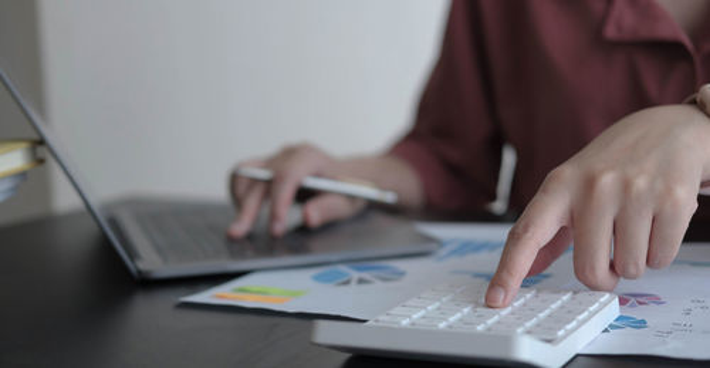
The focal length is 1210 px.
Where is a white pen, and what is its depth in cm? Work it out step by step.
Pixel: (328, 185)
Edge pixels: (235, 171), (396, 198)
Size in pixels = √((396 − 235)² + (198 − 171)²) = 163 px
Physical size ≈ 13.5 cm
Distance from the camera = focal length × physical size / size in pixels = 1210 × 13.5 / 163 = 100.2 cm
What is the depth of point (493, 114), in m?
1.22
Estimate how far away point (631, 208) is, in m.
0.67
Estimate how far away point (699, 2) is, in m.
0.99
